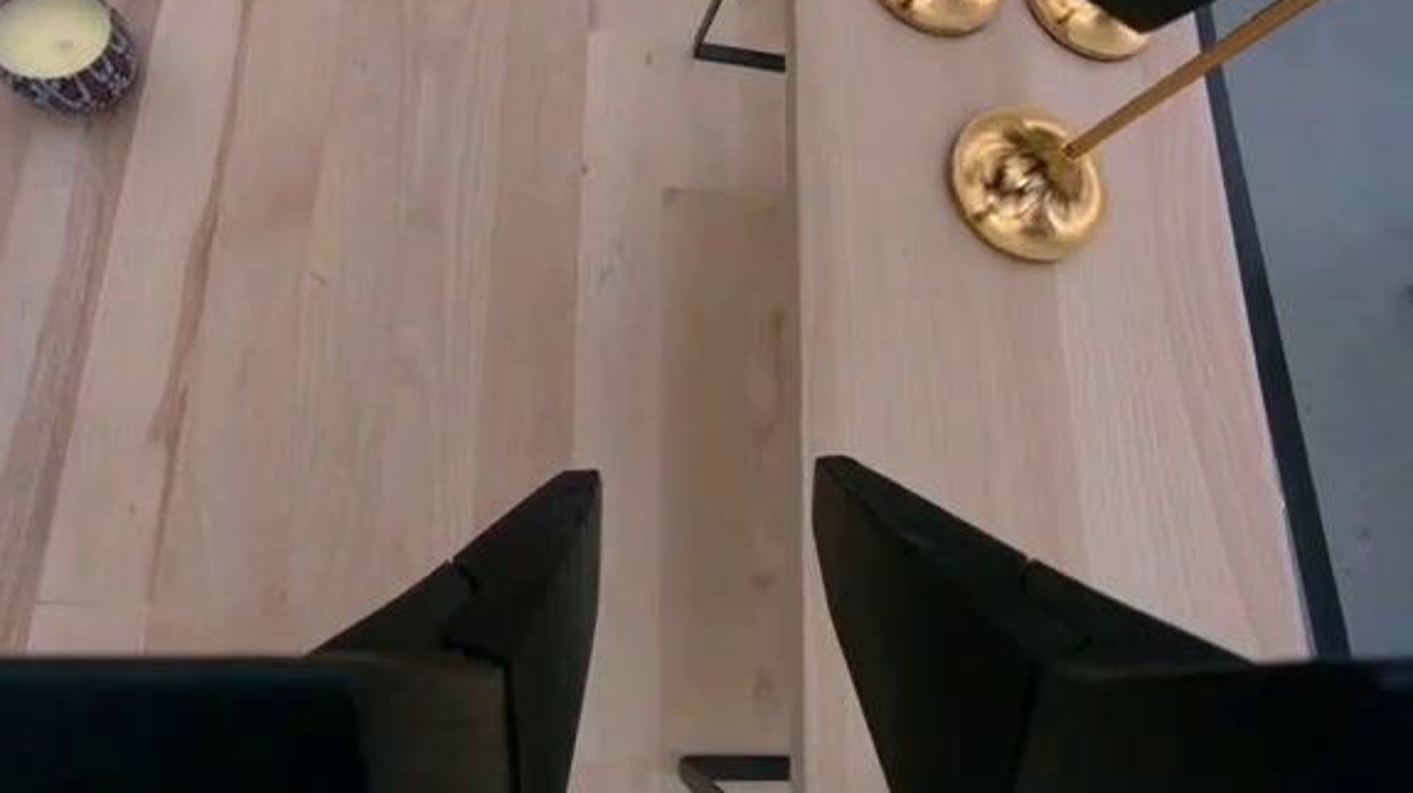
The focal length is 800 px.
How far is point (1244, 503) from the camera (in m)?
0.299
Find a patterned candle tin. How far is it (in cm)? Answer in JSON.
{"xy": [87, 92], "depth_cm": 39.3}
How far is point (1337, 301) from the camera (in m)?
1.618
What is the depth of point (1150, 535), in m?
0.289
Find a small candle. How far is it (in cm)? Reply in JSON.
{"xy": [52, 33], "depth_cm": 38.9}
